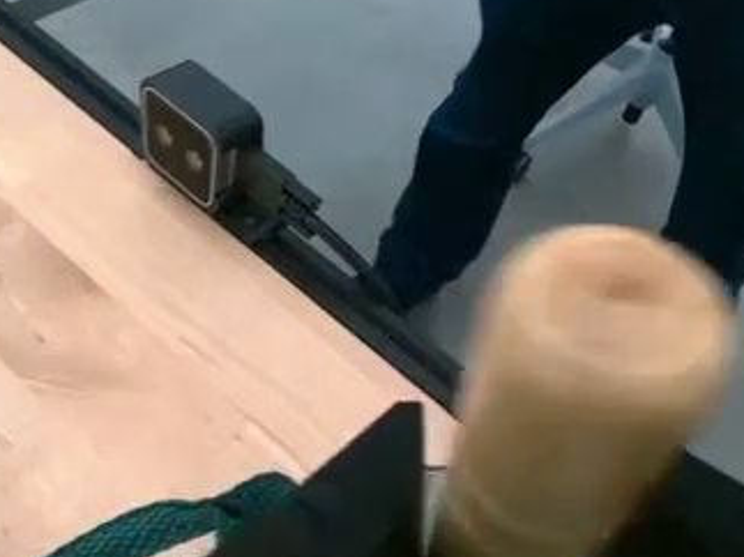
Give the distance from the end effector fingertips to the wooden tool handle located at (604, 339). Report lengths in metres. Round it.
approx 0.05 metres
